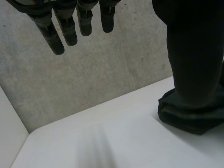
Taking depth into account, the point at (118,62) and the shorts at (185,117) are 41.8 cm apart.
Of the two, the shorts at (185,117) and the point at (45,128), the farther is the point at (45,128).
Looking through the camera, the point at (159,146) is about 36.2 cm away.
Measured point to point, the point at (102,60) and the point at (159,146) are 45.9 cm apart.
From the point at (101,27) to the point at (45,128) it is 54.6 cm.
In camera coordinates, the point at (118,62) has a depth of 70.2 cm.
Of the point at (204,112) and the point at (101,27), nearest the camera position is the point at (204,112).
